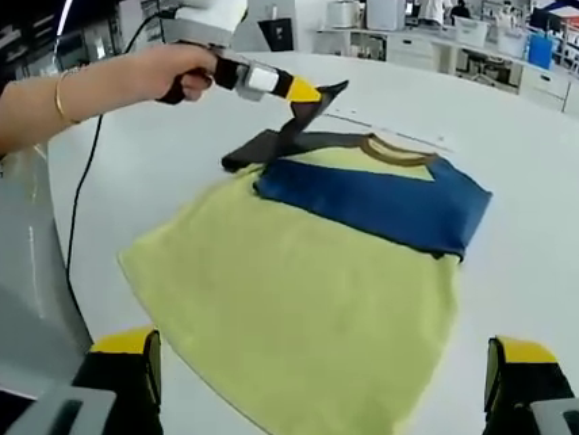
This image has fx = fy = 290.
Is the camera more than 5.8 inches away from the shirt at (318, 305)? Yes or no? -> Yes.
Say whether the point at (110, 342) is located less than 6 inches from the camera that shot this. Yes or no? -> Yes.
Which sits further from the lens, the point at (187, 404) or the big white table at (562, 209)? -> The big white table at (562, 209).
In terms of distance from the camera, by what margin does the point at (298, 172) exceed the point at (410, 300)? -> Around 6.6 inches.
